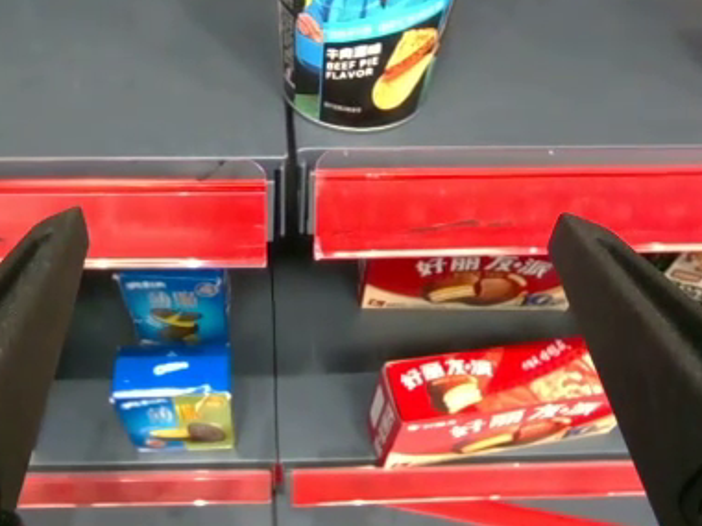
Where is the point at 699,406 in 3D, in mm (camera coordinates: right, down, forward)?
(46, 19, 86)

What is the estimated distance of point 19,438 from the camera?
8.4cm

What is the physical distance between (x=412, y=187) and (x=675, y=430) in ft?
0.554

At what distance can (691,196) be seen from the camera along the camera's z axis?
267 millimetres

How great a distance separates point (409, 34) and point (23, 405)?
0.186 meters

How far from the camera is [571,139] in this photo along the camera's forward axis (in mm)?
260

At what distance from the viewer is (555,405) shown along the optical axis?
49.1 cm

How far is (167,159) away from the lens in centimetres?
24.0

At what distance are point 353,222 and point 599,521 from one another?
0.644m

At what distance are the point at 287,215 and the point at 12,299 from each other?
0.566 feet

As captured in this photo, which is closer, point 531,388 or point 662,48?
point 662,48

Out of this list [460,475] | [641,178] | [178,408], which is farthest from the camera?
[460,475]

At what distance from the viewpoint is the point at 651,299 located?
0.338 ft

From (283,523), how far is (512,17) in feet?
1.976

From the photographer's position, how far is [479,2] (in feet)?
1.034

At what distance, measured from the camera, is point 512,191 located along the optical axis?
0.256 meters

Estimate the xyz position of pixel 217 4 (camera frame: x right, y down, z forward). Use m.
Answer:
(-0.070, -0.135, 0.306)

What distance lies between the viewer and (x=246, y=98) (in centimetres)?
26.5

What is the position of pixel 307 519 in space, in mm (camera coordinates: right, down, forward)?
(-52, 299, 707)

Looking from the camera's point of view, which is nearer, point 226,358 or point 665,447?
point 665,447

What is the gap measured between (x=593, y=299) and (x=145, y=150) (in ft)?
0.621

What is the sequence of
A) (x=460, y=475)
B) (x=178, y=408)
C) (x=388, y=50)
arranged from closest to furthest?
(x=388, y=50) < (x=178, y=408) < (x=460, y=475)

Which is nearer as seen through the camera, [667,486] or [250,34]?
[667,486]
